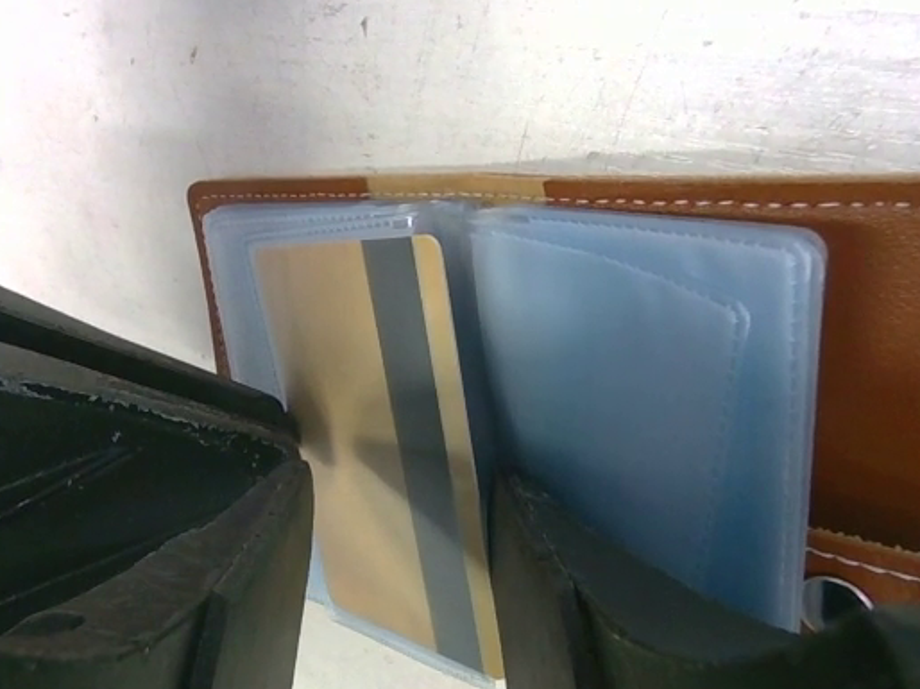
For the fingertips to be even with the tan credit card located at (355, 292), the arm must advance 24 mm.
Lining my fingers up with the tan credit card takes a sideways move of 8 mm left.
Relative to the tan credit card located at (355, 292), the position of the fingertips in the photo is lower.
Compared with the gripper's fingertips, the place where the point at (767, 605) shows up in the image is lower.
